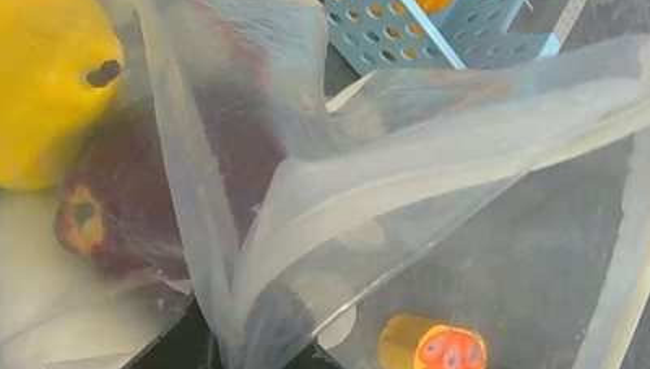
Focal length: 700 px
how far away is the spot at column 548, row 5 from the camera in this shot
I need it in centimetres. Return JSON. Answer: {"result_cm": 39.0}
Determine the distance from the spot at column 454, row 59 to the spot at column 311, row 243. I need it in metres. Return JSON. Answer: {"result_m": 0.250}
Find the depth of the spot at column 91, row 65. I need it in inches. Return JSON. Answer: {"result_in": 7.8}
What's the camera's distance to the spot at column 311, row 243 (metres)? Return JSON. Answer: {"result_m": 0.099}
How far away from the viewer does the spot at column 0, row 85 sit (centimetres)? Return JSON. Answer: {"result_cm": 20.7}
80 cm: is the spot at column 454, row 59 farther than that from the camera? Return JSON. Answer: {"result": false}
